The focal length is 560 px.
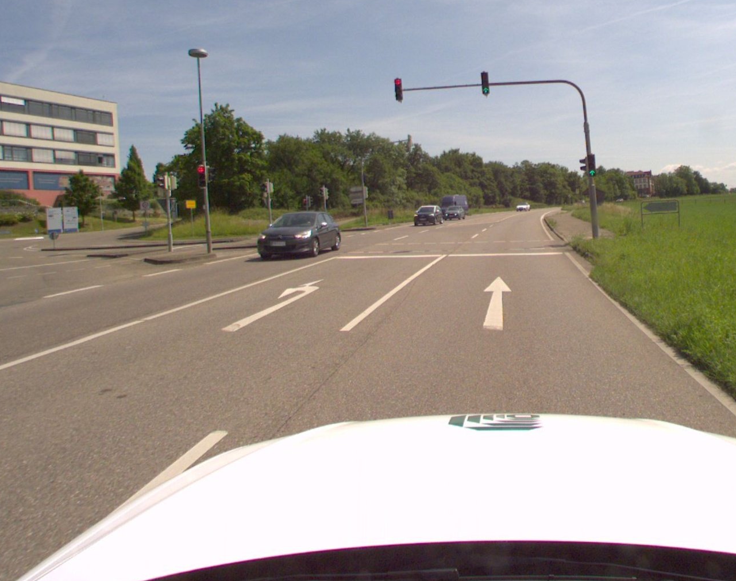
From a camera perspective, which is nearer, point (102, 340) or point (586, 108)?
point (102, 340)

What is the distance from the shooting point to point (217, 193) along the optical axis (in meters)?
63.5

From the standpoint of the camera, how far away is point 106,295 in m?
12.2

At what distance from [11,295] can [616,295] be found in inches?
481

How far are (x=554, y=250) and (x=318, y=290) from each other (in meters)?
9.01

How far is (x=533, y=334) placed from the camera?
21.0 ft

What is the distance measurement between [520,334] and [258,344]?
2974 mm

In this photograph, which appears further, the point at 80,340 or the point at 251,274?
the point at 251,274

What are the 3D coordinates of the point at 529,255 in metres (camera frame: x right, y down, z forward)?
(4.75, -0.98, 15.77)

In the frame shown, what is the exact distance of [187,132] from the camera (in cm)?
6542

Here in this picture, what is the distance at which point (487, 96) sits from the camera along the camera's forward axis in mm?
19976

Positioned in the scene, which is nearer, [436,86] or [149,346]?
[149,346]

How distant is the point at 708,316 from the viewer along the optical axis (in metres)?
5.16

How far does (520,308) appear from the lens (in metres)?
7.96

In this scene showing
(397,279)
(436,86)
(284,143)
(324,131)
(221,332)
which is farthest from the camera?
(324,131)

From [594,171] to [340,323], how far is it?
1469 centimetres

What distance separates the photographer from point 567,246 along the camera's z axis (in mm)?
17905

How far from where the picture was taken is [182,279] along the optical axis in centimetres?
1401

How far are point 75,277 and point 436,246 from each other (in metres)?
10.9

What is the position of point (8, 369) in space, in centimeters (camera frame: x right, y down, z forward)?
(-342, 69, 660)

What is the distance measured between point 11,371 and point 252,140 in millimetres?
60854

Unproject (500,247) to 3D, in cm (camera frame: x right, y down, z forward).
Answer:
(469, -144, 1905)

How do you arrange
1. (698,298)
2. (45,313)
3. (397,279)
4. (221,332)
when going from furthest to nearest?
(397,279)
(45,313)
(221,332)
(698,298)
